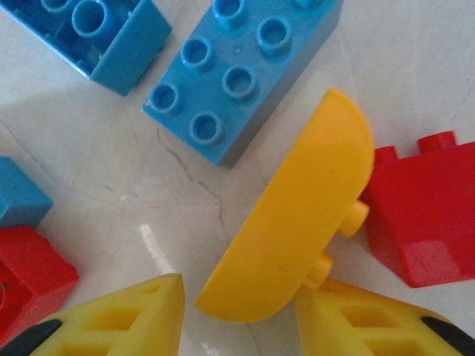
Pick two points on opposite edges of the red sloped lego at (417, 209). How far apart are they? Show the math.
Physical size: about 3.3 cm
Endpoints: (417, 154), (417, 287)
Size in the image = 287 - 154 = 133 px
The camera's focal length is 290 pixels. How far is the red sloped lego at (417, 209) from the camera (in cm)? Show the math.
Distance from the camera = focal length * physical size / size in the image = 290 * 3.3 / 133 = 7.2 cm
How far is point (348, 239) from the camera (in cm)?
9.5
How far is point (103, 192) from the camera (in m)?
0.115
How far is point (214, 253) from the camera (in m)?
0.105
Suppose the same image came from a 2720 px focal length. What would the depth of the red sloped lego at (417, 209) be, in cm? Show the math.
Distance from the camera = focal length * physical size / size in the image = 2720 * 3.3 / 133 = 67.5 cm
